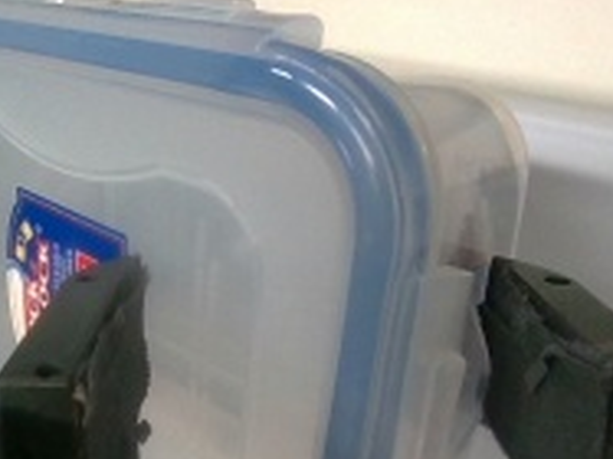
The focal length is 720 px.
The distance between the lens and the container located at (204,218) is 3.4 in.
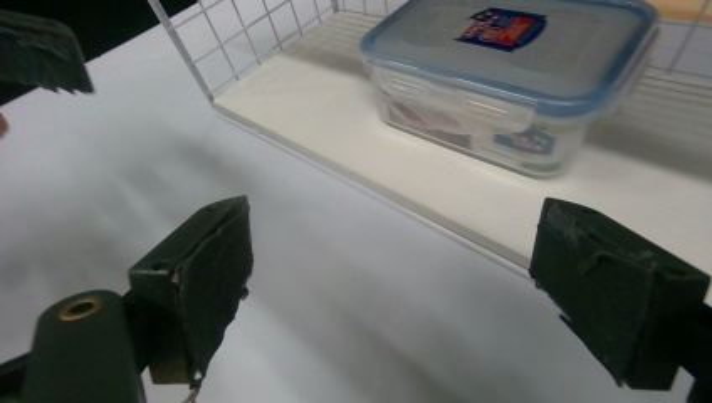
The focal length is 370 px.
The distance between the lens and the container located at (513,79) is 6.0 in.
